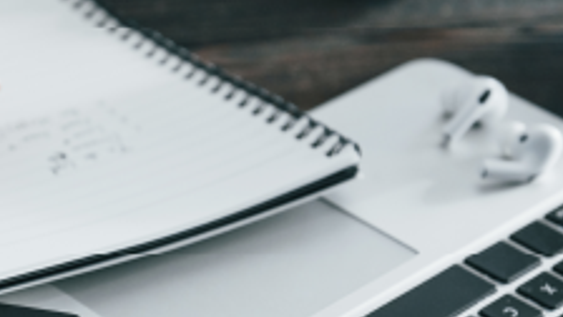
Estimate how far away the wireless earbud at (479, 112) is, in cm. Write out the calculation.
Edges: (500, 82), (442, 146)
Actual size: about 4.5 cm
Size in pixels = sqrt((500 - 442)^2 + (146 - 82)^2) = 86 px
Focal length: about 1220 px
Distance = focal length * actual size / size in pixels = 1220 * 4.5 / 86 = 63.8 cm
